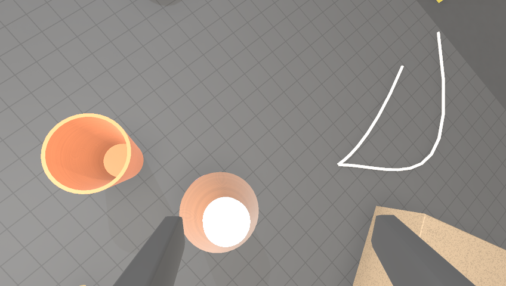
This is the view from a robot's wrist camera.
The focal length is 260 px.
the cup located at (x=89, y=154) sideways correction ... Left: 0.180 m.
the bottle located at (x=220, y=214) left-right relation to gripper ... Left.
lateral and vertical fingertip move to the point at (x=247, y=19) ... Left: 0.015 m, then up: 0.091 m.
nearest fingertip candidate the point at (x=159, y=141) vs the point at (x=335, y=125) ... The point at (x=159, y=141).
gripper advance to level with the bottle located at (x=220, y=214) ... 0.060 m.
